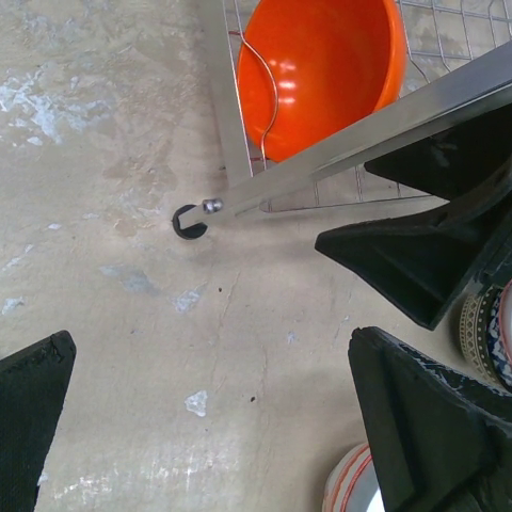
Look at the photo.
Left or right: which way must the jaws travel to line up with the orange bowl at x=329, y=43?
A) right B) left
A)
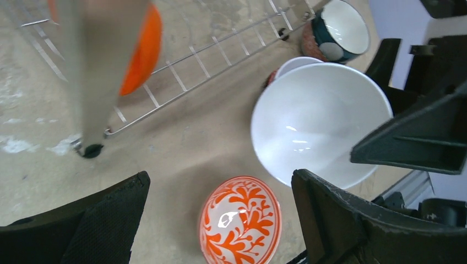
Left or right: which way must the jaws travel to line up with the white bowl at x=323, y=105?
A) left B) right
B)
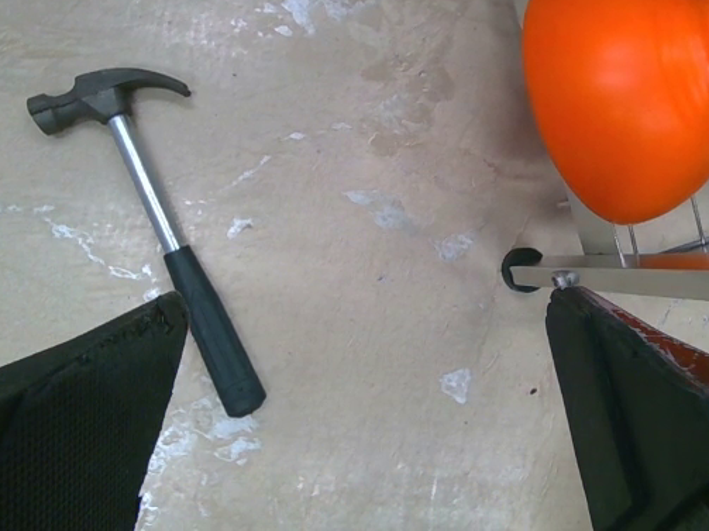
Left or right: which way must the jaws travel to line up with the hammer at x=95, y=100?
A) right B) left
B)
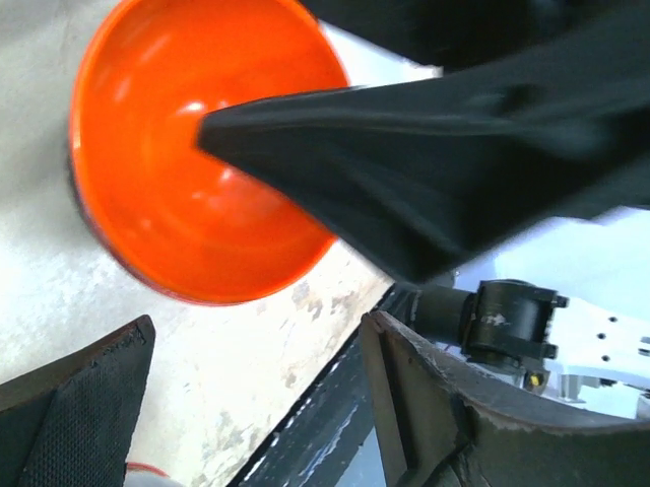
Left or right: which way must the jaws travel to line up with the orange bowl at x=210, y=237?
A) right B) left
B)
